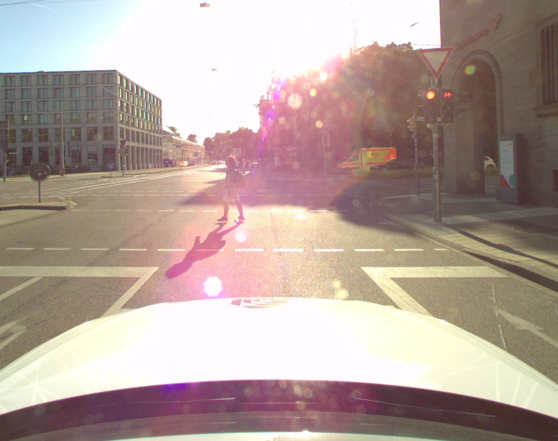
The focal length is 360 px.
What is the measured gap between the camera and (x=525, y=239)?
685 cm

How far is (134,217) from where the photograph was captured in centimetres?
1006

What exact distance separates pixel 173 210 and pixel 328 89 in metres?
35.9

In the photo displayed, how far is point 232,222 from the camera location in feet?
30.8

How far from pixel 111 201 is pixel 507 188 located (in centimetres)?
1367

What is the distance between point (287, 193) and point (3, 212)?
37.0 ft

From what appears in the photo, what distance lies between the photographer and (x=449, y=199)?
12.8 m

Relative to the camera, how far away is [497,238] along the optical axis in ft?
23.3

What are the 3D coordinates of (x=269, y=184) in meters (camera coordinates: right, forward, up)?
(-0.71, 22.55, 2.27)

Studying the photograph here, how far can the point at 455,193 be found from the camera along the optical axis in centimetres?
1434

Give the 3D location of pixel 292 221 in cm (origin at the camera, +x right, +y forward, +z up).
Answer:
(30, 950, 1)

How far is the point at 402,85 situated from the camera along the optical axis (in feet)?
140

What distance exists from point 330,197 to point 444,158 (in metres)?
4.79

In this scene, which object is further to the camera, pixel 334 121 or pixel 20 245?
pixel 334 121

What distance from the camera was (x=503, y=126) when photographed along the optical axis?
36.6ft

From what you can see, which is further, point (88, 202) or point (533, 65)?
point (88, 202)

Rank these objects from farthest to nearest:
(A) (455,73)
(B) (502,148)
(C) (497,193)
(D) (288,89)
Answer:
(D) (288,89) > (A) (455,73) > (C) (497,193) > (B) (502,148)

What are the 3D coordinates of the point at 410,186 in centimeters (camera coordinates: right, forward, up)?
(682, 1957, 186)

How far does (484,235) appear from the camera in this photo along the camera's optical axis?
24.5 feet

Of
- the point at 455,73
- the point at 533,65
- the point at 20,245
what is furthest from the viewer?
the point at 455,73

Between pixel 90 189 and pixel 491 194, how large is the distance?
20499 millimetres

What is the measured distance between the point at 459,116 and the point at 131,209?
40.6 feet

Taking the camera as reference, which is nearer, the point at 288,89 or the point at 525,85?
the point at 525,85
